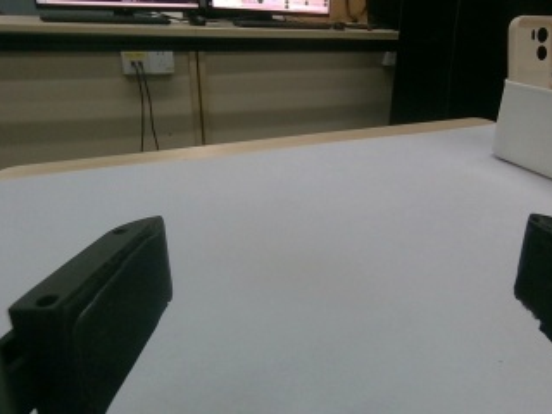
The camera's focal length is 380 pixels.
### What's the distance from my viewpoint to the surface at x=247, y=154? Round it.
17 inches

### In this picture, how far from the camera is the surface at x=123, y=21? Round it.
53 inches

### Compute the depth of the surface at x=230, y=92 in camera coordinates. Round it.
60 inches

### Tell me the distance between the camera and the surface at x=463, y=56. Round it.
53 inches

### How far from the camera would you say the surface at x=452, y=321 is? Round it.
9 inches

